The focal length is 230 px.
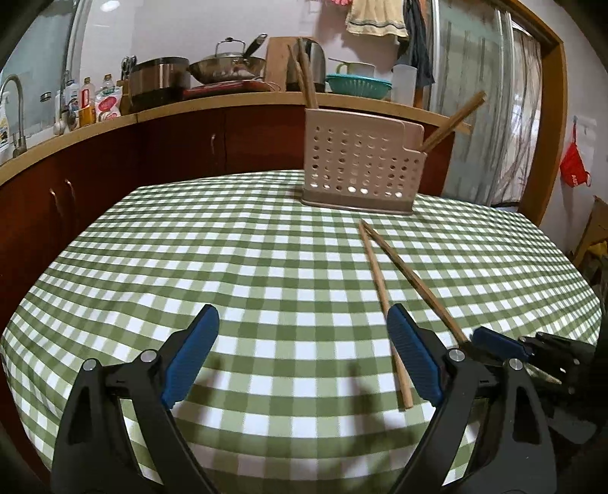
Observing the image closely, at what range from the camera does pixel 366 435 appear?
103mm

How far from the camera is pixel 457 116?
229mm

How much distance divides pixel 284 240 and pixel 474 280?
0.775ft

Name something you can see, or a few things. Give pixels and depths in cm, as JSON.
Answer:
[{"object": "table", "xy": [190, 247], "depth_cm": 25.2}, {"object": "darker chopstick", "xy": [414, 282], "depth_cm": 21.7}, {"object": "lighter chopstick", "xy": [380, 287], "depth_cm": 20.9}, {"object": "beige perforated utensil holder", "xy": [363, 163], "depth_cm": 30.8}, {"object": "wooden counter", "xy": [228, 102], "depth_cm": 56.8}]

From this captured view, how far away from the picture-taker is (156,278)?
0.20 meters

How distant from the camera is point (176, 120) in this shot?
605 mm

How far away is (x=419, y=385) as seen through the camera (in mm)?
71

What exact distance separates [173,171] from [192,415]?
31.64 inches

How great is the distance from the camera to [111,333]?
5.45 inches

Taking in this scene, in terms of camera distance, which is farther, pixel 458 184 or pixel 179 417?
pixel 458 184

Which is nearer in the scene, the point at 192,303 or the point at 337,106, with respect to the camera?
the point at 192,303

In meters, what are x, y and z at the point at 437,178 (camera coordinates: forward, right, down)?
(0.672, 0.451, -0.225)

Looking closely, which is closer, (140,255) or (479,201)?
(140,255)

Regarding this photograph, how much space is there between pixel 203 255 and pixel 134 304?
0.10 m

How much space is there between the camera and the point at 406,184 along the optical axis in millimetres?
324

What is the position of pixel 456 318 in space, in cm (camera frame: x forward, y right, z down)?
(17.6, 14.3, 6.8)

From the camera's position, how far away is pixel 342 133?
11.34 inches

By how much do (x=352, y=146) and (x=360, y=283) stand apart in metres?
0.19
